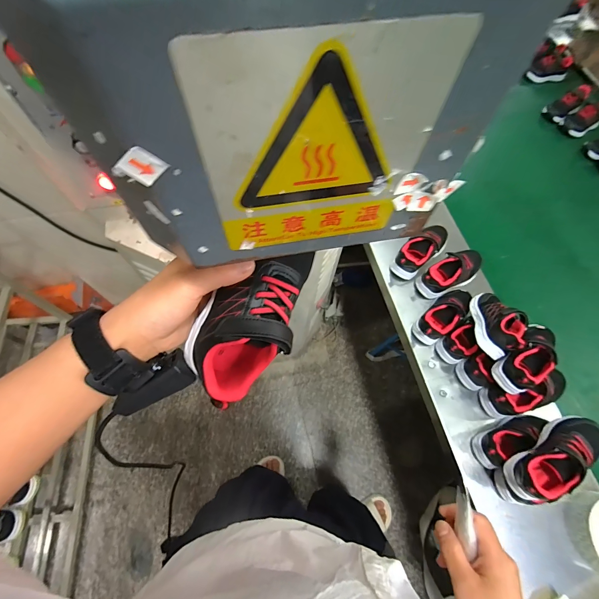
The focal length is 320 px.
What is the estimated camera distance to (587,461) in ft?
1.58

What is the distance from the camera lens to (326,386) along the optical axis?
51.72 inches

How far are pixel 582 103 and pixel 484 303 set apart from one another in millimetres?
976

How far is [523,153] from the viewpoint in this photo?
1.03 m

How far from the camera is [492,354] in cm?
57.1

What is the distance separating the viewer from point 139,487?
114.7cm

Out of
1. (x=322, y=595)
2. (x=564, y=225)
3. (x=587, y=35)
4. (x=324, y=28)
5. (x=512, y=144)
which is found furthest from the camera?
(x=587, y=35)

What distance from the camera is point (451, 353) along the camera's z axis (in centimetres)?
64.3

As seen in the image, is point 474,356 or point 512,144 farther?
point 512,144

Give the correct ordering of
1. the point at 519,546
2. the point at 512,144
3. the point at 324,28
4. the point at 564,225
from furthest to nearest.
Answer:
the point at 512,144
the point at 564,225
the point at 519,546
the point at 324,28

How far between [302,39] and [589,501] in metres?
0.80

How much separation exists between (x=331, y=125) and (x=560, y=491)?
630 mm

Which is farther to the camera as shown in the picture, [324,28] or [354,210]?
[354,210]

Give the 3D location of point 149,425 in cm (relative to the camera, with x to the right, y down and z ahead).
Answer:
(-58.8, 49.4, 123.4)

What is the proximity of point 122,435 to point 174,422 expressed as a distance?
0.20m

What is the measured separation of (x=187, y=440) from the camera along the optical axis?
1.22 metres

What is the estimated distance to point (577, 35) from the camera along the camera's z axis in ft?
4.51

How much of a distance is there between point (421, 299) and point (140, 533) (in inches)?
47.83

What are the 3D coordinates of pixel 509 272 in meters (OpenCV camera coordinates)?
(0.550, -0.071, 0.827)

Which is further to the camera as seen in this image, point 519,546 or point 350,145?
point 519,546

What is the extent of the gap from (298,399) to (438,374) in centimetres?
73.3

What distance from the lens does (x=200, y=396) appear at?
128.2cm

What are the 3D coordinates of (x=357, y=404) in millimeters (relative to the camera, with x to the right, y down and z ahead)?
(234, 426, 1277)
